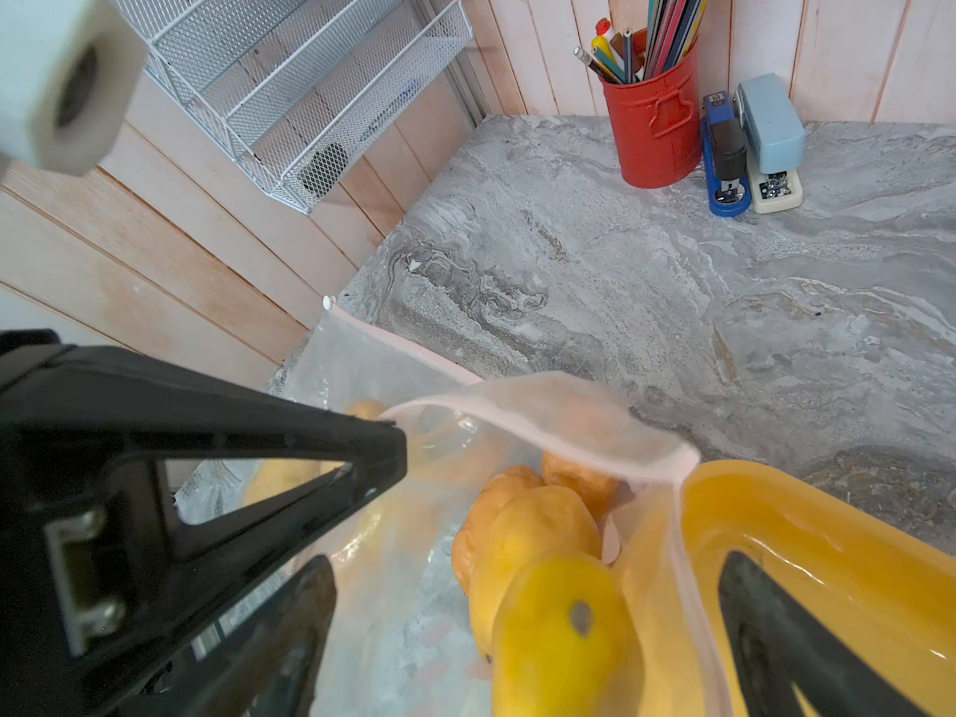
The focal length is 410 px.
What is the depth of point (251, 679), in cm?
6.7
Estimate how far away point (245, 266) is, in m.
0.577
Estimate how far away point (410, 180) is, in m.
0.710
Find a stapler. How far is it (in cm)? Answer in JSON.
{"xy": [772, 125], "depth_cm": 36.7}
